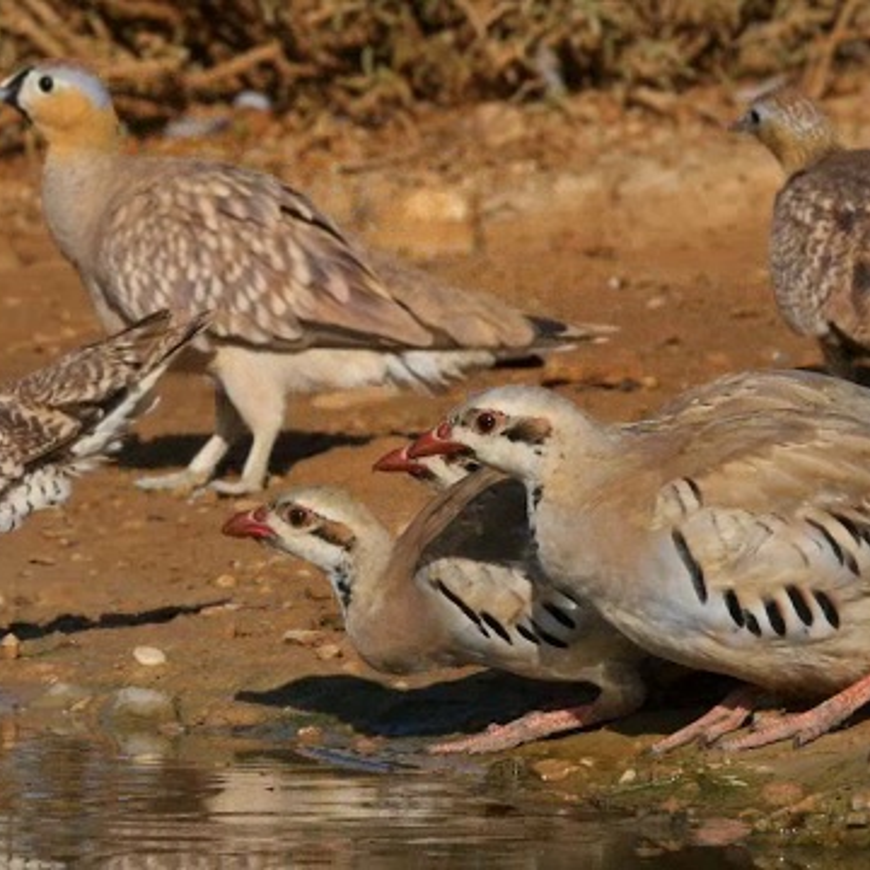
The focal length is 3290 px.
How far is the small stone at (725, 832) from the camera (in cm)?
770.5
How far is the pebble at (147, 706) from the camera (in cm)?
949.2
